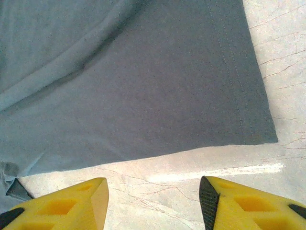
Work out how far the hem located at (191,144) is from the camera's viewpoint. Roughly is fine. ~17 cm
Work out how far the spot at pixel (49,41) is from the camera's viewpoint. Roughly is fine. ~22 cm
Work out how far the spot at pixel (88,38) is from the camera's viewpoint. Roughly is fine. ~19 cm
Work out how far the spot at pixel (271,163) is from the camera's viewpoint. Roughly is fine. ~15 cm
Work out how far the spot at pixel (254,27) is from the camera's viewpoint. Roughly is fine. ~13 cm
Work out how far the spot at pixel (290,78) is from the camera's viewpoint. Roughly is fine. ~13 cm
